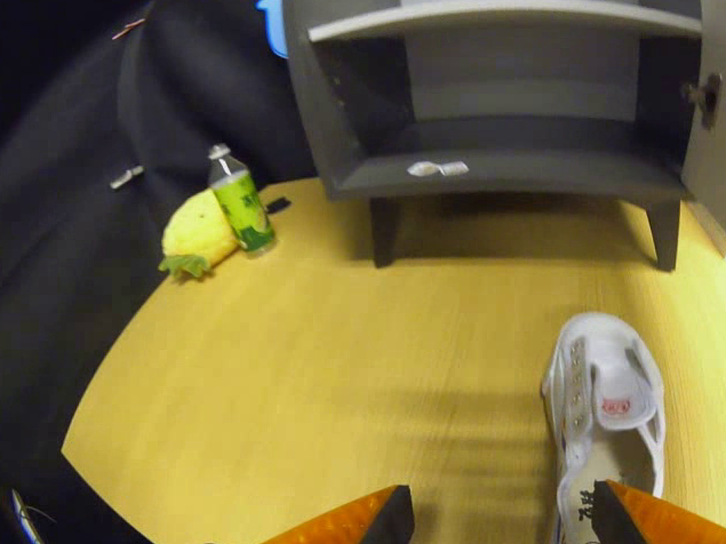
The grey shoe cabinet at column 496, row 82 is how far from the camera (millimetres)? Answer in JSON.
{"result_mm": 495}
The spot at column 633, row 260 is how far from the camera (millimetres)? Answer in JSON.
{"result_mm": 330}
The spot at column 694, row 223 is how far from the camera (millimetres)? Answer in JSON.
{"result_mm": 359}
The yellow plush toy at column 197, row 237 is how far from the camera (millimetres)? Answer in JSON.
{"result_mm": 544}
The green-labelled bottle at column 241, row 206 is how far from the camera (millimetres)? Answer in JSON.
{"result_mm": 509}
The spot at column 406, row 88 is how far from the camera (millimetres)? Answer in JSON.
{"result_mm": 518}
